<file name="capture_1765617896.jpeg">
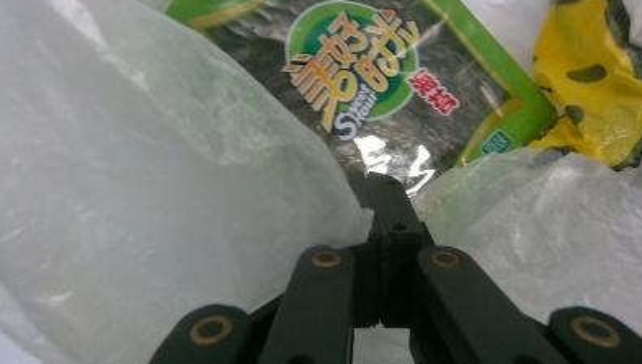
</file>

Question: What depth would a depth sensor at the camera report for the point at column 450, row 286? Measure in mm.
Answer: 61 mm.

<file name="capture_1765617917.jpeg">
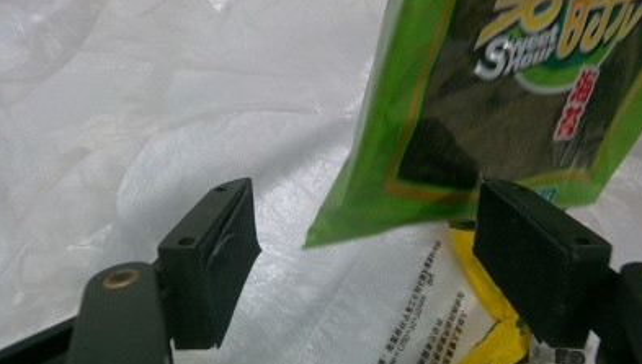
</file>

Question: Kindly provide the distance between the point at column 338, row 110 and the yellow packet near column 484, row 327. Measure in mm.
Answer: 141 mm.

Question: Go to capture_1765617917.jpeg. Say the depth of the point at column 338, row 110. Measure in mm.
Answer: 217 mm.

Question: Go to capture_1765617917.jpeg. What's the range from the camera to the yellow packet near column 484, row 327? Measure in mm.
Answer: 167 mm.

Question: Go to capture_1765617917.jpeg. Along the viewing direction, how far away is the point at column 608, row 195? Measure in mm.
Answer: 220 mm.

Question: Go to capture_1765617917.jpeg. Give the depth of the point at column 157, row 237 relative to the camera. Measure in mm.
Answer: 163 mm.

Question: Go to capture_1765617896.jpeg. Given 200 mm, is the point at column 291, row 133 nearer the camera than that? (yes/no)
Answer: Yes.

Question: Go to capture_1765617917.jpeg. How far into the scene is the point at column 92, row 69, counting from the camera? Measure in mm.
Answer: 200 mm.

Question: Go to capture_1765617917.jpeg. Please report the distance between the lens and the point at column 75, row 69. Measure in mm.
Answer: 198 mm.

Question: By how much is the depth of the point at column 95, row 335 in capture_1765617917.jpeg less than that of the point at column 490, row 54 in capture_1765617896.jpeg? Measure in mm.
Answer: 106 mm.

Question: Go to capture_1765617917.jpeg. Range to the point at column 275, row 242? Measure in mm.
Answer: 171 mm.

